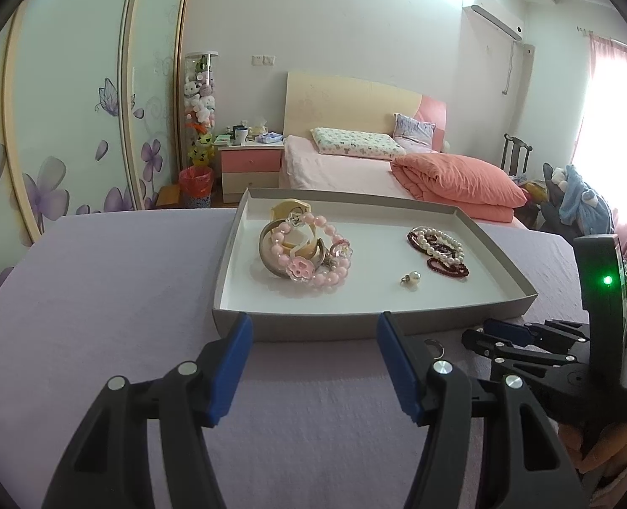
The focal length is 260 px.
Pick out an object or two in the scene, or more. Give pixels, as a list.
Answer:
- ring (434,347)

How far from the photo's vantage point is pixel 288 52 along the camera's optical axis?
5.134ft

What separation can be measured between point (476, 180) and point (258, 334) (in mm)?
1314

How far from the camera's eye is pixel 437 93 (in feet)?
6.237

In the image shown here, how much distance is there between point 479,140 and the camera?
7.359ft

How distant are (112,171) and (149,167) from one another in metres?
0.425

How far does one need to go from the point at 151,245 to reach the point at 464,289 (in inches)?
14.46

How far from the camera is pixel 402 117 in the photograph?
73.24 inches

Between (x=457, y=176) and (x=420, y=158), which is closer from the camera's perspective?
(x=457, y=176)

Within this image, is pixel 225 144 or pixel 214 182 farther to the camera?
pixel 214 182

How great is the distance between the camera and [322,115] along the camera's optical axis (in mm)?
1866

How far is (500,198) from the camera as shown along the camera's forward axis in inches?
43.07

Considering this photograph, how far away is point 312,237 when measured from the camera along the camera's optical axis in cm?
25.6

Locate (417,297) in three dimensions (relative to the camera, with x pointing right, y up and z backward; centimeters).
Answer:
(10.4, -4.3, -24.1)

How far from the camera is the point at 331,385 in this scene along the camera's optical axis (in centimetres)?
16.3

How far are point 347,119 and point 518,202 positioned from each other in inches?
57.10

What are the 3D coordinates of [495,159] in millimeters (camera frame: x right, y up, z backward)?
(2208, 1159, -2411)

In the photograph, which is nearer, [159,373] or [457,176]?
[159,373]
